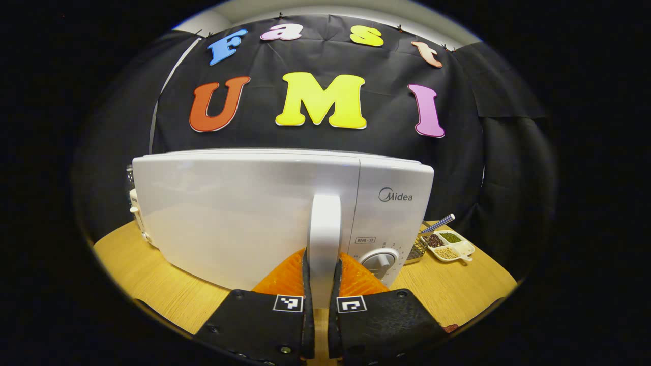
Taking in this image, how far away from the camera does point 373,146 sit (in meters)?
0.575

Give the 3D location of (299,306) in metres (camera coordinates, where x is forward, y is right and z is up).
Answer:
(0.055, -0.011, -0.064)

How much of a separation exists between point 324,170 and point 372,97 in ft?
2.038

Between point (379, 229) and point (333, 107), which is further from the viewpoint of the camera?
point (333, 107)

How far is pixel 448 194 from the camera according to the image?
584mm

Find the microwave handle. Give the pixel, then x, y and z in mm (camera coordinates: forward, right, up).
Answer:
[324,239], at (104, 1, -41)

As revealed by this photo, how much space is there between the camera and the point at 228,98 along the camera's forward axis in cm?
51.2

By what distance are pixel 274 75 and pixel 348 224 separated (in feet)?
2.363

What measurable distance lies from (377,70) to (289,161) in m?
0.752

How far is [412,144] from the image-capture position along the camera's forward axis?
56.7 centimetres

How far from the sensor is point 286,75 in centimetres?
51.7

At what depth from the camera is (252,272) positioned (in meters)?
0.136

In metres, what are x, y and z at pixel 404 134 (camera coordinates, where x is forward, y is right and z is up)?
(0.562, 0.321, 0.228)

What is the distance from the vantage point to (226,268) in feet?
0.450

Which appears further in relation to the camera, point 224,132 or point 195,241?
point 224,132

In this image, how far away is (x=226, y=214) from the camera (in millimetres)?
121

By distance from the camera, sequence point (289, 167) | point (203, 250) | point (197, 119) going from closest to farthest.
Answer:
point (289, 167)
point (203, 250)
point (197, 119)

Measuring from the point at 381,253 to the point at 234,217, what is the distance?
0.437ft
